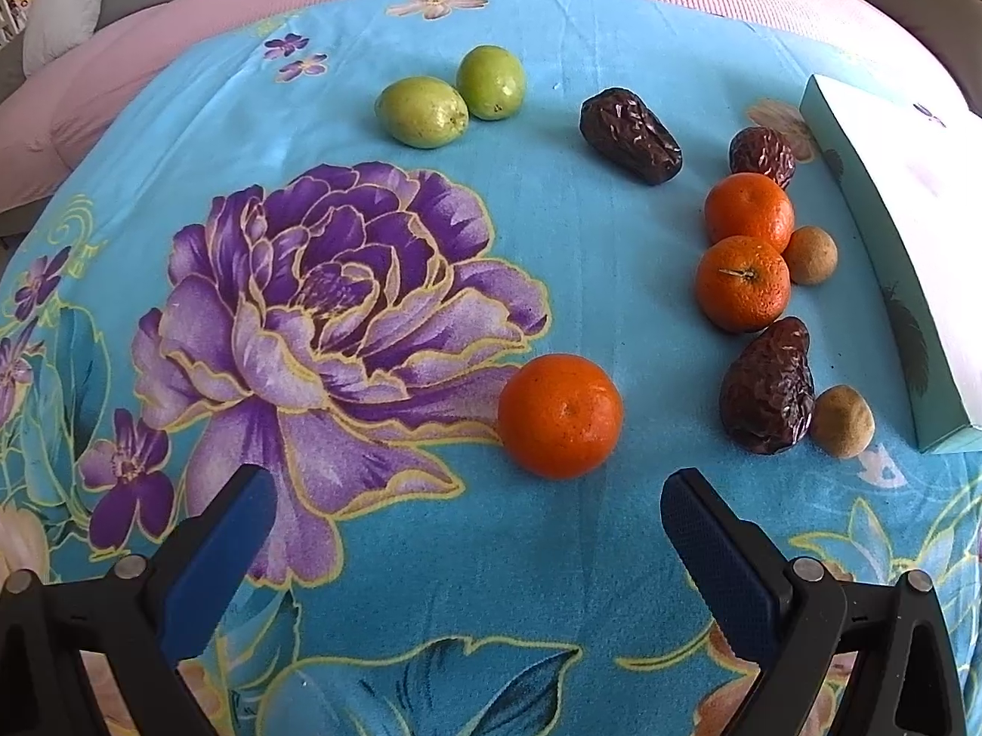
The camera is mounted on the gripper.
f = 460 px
Would pulling the flowered blue cloth located at (322, 617) to the right bring it closer to the centre of the photo? Answer: Yes.
Which way should the camera turn, left or right, for the flowered blue cloth located at (322, 617) to still be visible after whatever is at the centre of the current view has left the frame? Answer: Left.
